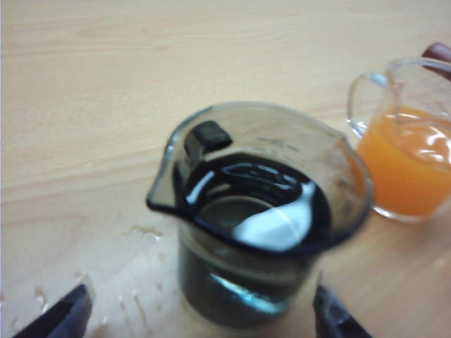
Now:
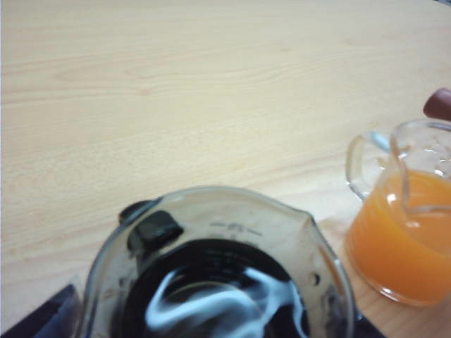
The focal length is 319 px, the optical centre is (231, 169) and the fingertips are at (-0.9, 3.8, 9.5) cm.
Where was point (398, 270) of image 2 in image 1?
[391, 187]
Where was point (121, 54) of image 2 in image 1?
[137, 15]
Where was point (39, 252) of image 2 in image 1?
[81, 171]
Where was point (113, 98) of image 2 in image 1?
[132, 52]
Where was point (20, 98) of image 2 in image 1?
[48, 51]
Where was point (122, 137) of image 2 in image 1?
[143, 85]
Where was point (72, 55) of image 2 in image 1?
[92, 16]
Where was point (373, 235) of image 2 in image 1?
[370, 159]
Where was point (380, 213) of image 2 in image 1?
[377, 137]
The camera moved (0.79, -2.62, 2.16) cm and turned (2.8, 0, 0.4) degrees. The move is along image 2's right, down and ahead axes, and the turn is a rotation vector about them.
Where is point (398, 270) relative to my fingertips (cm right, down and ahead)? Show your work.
Same point in image 1: (391, 187)
Lens distortion: small
Without the rotation = (391, 187) rotated by (-2.8, 0, -0.4) degrees = (392, 202)
Shift in y = 202 - 270 = -68 px
Pixels from centre = 202 - 169 = 33 px
Depth = (focal length × move down - pixels from centre × move ahead) / shift = (319 × (-2.62) - 33 × 2.16) / (-68) = (-835.78 - 71.28) / (-68) = -907.06 / (-68) = 13.3 cm
Right of the camera = (x - centre x) × depth / focal length = (398 - 231) × 13.3 / 319 = 7.0 cm
Down from the camera = (y - centre y) × depth / focal length = (270 - 169) × 13.3 / 319 = 4.2 cm
Offset = (right, down, depth) - fingertips = (7.0, 4.2, 13.3) - (-0.9, 3.8, 9.5) = (7.9, 0.4, 3.8) cm
Is that point where the fingertips would close? no
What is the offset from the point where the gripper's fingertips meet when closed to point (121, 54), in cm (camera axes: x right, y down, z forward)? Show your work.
Same point in image 1: (137, 15)
Lens distortion: small
Without the rotation = (137, 15) rotated by (-2.8, 0, -0.4) degrees = (138, 34)
Shift in y = 34 - 54 = -20 px
Pixels from centre = 34 - 169 = -135 px
Depth = (focal length × move down - pixels from centre × move ahead) / shift = (319 × (-2.62) - (-135) × 2.16) / (-20) = (-835.78 - (-291.6)) / (-20) = -544.18 / (-20) = 27.2 cm
Right of the camera = (x - centre x) × depth / focal length = (121 - 231) × 27.2 / 319 = -9.4 cm
Down from the camera = (y - centre y) × depth / focal length = (54 - 169) × 27.2 / 319 = -9.8 cm
Offset = (right, down, depth) - fingertips = (-9.4, -9.8, 27.2) - (-0.9, 3.8, 9.5) = (-8.5, -13.6, 17.7) cm
Is that point where the fingertips would close? no
